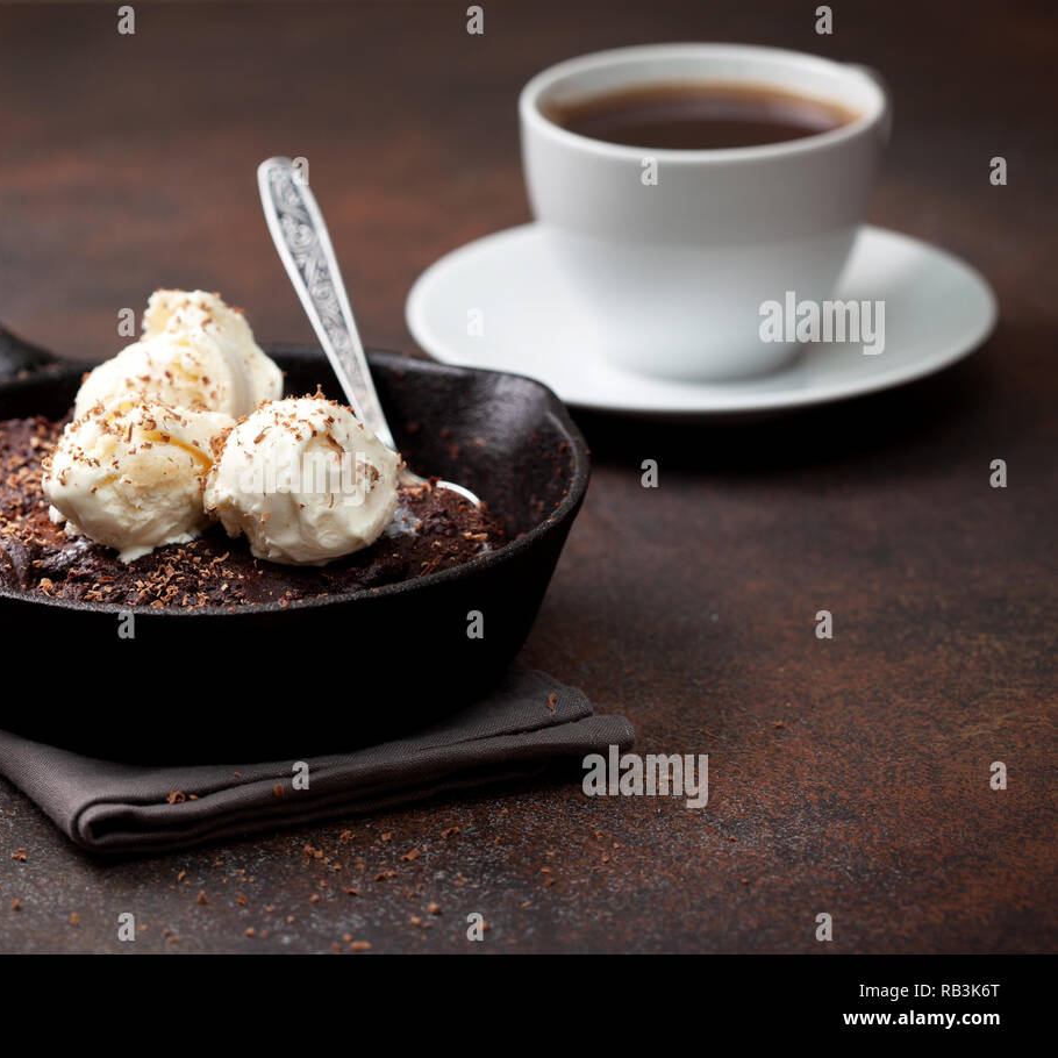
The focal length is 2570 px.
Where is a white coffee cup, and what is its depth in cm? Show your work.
Position in the image: (700, 207)
Endpoints: (555, 262), (887, 135)
Size in the image = sqrt((887 - 555)^2 + (262 - 135)^2) = 355 px
Actual size ≈ 9.3 cm
Depth = focal length * actual size / size in the image = 2570 * 9.3 / 355 = 67.3 cm
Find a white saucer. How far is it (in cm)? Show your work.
Position in the image: (584, 378)
Endpoints: (407, 323), (987, 333)
Size in the image = sqrt((987 - 407)^2 + (333 - 323)^2) = 580 px
Actual size ≈ 16.1 cm
Depth = focal length * actual size / size in the image = 2570 * 16.1 / 580 = 71.3 cm
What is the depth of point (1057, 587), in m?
0.606
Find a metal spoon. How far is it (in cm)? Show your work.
Position in the image: (326, 297)
Endpoints: (265, 161), (413, 484)
Size in the image = sqrt((413 - 265)^2 + (484 - 161)^2) = 355 px
Actual size ≈ 8.4 cm
Depth = focal length * actual size / size in the image = 2570 * 8.4 / 355 = 60.8 cm
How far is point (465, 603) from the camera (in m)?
0.522
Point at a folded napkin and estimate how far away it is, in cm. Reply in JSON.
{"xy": [147, 791], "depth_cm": 52.0}
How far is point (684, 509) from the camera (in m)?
0.654
